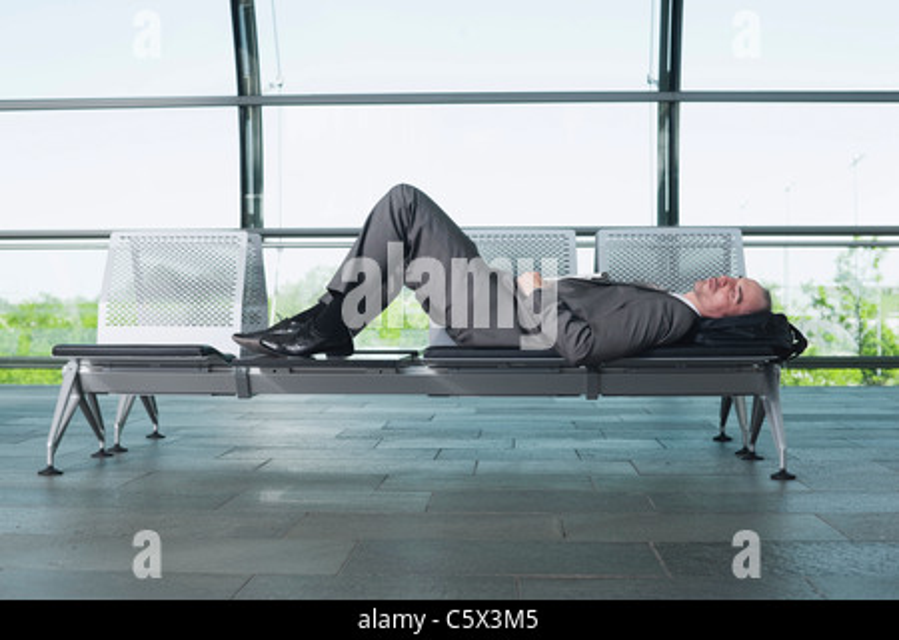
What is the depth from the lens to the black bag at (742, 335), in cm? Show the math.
Edge pixels: (695, 326), (808, 341)
True span parallel to the image plane: about 33.9 cm
Apparent span = sqrt((808 - 695)^2 + (341 - 326)^2) = 114 px
Focal length: about 860 px
Depth = focal length * true span / apparent span = 860 * 33.9 / 114 = 255.7 cm
